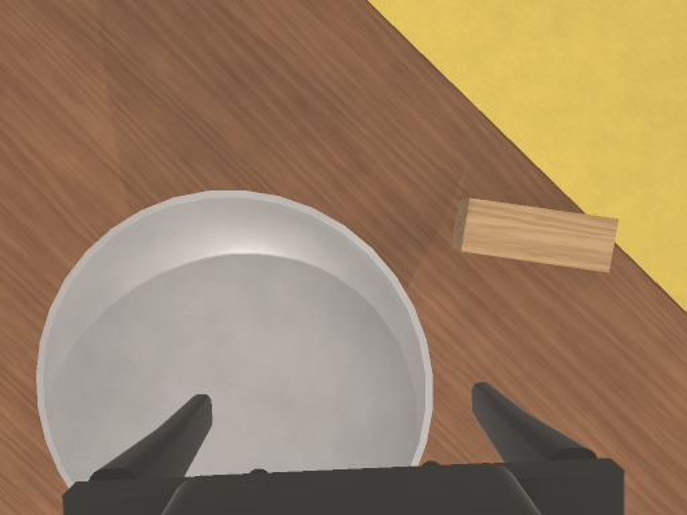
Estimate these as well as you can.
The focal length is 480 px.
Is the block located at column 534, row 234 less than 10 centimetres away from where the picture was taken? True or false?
false

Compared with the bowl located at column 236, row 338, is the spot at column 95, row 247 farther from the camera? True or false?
false

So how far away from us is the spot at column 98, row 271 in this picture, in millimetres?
215 millimetres

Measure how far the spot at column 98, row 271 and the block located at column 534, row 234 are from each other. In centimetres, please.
20.6 centimetres

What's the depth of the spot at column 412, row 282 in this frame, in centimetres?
26.8 centimetres

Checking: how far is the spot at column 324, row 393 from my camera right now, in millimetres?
268 millimetres

